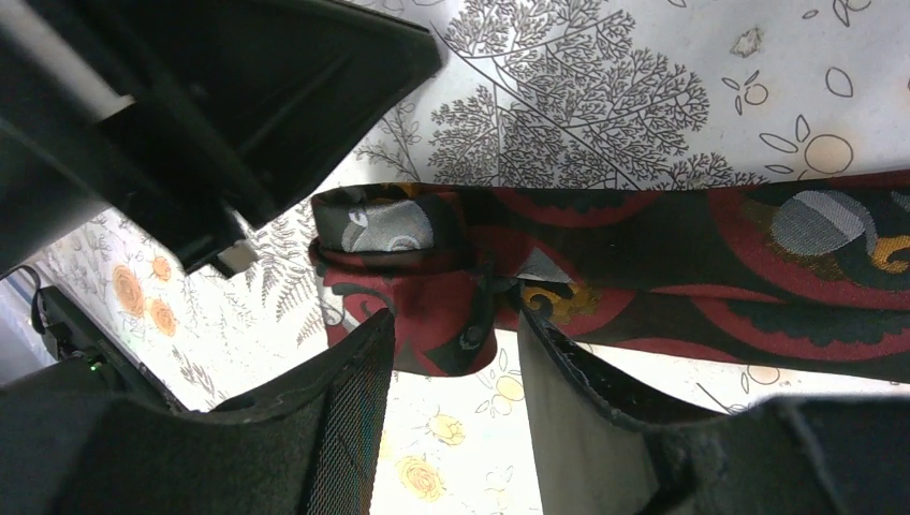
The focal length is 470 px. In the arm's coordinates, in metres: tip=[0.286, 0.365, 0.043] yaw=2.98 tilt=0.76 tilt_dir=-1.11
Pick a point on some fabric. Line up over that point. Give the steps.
Fabric: at (750, 274)
Spot straight below the gripper: (456, 319)
Gap right in the picture: about 0.080 m
Gap up in the picture: about 0.020 m
Picture right, in the arm's axes = (cos(yaw), sin(yaw)) = (cos(2.98), sin(2.98)) = (-0.987, 0.161)
Picture up, in the arm's axes = (-sin(yaw), cos(yaw)) = (-0.161, -0.987)
Move = gap right * picture right + gap up * picture up = 0.080 * (-0.987, 0.161) + 0.020 * (-0.161, -0.987) = (-0.082, -0.007) m
Goal = tip + move = (0.286, 0.365) + (-0.082, -0.007) = (0.204, 0.358) m
Distance to move = sqrt((-0.082)^2 + (-0.007)^2) = 0.082 m
Already lined up (within 0.02 m)? 0.082 >= 0.02, so no
